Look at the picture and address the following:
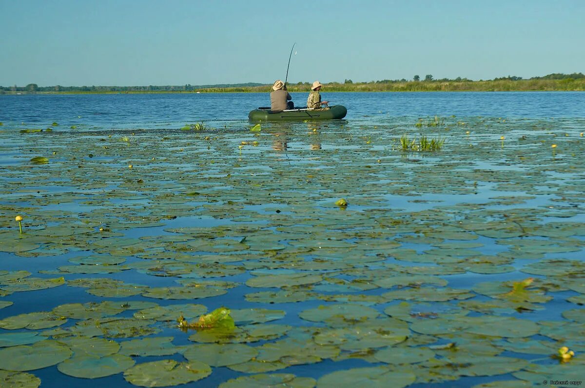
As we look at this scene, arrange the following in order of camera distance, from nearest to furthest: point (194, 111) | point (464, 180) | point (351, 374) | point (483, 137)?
point (351, 374), point (464, 180), point (483, 137), point (194, 111)

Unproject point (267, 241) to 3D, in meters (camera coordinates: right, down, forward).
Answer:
(-0.20, 0.38, 5.23)

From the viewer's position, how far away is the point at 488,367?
2838 millimetres

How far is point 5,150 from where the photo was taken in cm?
1446

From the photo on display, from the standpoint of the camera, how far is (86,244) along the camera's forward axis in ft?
17.4

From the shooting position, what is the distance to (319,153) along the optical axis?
12164 mm

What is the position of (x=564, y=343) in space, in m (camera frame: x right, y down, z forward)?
(1.27, 0.70, 3.05)

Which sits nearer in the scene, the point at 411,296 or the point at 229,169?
the point at 411,296

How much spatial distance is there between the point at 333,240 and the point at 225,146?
943cm

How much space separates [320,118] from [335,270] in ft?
60.6

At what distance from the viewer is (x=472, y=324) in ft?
10.9

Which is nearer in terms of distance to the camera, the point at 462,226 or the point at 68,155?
the point at 462,226

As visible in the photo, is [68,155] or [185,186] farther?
[68,155]

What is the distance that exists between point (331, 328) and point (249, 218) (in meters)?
2.94

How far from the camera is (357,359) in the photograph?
297cm

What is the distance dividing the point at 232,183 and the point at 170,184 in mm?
796

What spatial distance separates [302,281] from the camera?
415 centimetres

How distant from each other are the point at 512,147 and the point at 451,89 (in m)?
64.3

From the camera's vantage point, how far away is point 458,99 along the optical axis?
58.7m

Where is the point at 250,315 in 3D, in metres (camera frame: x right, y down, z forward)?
(-0.23, 0.67, 3.58)

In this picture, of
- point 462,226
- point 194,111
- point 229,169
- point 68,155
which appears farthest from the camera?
point 194,111

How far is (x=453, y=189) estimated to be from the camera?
7.58m

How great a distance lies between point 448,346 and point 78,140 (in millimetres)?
15440
